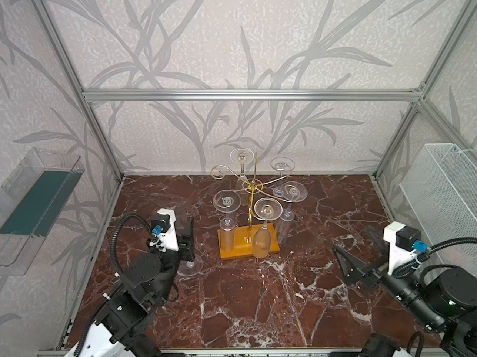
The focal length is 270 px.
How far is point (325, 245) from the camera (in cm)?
100.6
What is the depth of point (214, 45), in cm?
86.3
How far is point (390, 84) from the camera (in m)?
0.964
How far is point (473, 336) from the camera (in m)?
0.422
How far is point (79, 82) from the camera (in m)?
0.923
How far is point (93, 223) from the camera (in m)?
1.078
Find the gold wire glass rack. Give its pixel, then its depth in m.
(252, 186), 0.760 m
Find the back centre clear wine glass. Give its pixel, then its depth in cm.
(243, 156), 81.2 cm
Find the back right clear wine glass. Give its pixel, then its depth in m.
(280, 165), 0.801 m
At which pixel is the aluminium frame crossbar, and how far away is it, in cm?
(88, 95), 95.3 cm
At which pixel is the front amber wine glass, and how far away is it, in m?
(267, 209), 0.689 m
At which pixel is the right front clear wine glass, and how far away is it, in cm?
(292, 192), 72.0 cm
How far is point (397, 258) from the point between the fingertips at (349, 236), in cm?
11.2
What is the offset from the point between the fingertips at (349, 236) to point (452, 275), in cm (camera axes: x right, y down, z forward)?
8.6, 3.5, -16.8
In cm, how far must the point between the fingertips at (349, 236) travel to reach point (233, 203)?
28.4
